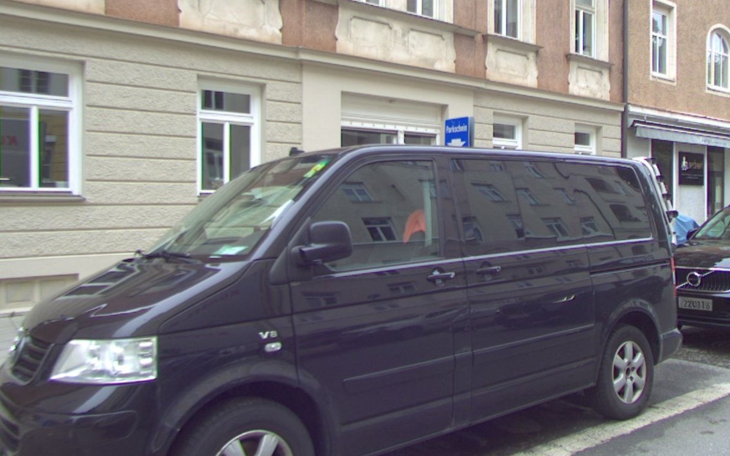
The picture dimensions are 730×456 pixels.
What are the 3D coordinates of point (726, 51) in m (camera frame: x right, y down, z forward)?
(11.21, -5.25, 18.96)

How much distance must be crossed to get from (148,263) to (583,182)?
281cm

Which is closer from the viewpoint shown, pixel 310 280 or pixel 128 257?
pixel 128 257

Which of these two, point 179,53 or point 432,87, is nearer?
point 179,53

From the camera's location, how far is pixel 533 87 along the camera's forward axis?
44.3ft

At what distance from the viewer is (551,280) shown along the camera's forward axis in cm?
408

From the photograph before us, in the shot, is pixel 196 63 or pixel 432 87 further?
pixel 432 87

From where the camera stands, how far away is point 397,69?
37.2ft

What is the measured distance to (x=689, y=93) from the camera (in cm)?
1749

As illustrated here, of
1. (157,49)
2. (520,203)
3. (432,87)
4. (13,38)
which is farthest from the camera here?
(432,87)

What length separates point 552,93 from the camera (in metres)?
13.9

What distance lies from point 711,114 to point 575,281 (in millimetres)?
16497

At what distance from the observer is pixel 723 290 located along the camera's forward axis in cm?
634

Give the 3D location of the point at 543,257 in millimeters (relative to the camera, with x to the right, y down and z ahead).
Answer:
(1162, 183, 4077)

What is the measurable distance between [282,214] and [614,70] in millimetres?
14380

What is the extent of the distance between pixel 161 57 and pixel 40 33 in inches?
60.4

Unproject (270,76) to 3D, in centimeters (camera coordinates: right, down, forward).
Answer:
(-149, -233, 1022)

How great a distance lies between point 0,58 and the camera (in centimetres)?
837

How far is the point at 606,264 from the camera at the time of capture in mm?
4478

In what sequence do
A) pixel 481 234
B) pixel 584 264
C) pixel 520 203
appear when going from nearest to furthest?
1. pixel 481 234
2. pixel 520 203
3. pixel 584 264

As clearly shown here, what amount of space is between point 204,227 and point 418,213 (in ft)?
4.87

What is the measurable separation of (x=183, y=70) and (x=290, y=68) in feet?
5.76

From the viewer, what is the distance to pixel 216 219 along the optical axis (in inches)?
176
